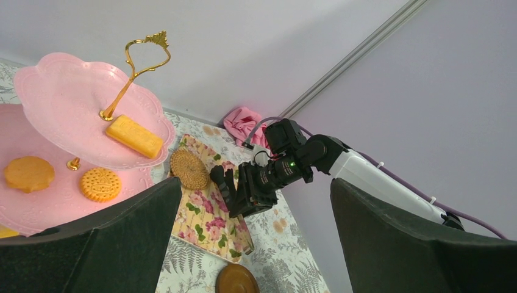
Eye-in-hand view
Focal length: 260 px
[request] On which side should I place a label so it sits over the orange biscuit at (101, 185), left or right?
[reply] left
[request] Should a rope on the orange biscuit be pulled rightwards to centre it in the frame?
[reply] yes
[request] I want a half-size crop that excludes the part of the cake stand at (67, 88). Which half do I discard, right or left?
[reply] left
